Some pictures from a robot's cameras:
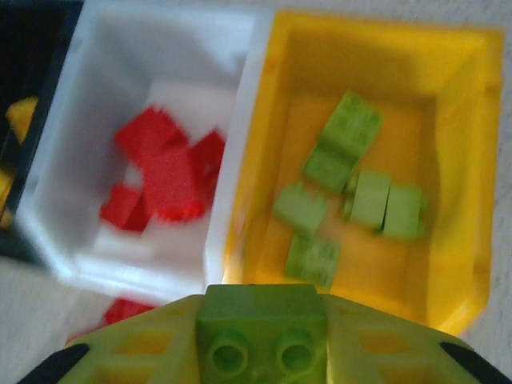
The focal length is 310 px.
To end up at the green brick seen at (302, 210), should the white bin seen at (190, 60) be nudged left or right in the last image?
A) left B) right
B
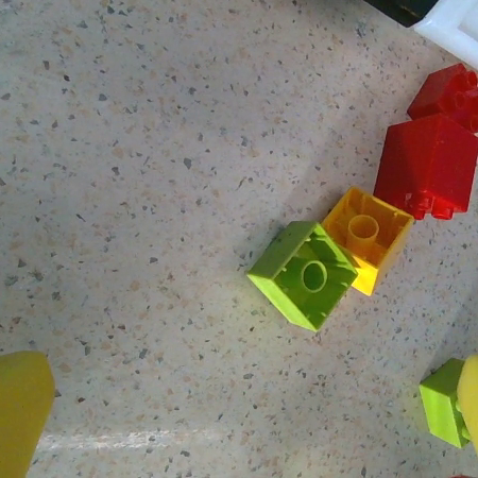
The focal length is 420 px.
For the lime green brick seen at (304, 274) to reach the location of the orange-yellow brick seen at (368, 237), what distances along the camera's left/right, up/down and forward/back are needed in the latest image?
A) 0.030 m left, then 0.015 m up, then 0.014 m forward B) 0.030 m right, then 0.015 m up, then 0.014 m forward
B
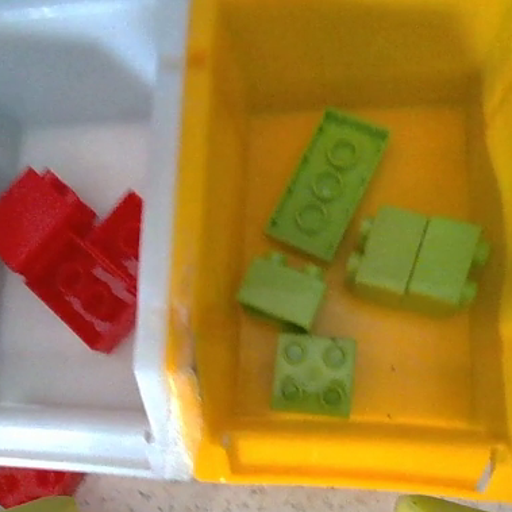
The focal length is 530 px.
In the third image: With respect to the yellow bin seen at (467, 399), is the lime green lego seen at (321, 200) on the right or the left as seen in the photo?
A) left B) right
A
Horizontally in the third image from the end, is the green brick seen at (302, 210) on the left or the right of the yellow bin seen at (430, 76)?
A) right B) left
B
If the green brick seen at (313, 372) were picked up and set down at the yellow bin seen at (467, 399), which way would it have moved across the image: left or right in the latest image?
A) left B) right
B
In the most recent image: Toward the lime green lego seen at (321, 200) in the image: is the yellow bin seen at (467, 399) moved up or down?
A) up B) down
A
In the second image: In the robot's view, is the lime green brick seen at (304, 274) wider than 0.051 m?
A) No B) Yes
A
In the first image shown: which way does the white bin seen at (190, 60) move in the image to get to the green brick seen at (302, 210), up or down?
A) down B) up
A
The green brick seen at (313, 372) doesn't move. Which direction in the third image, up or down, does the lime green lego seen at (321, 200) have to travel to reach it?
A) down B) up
A
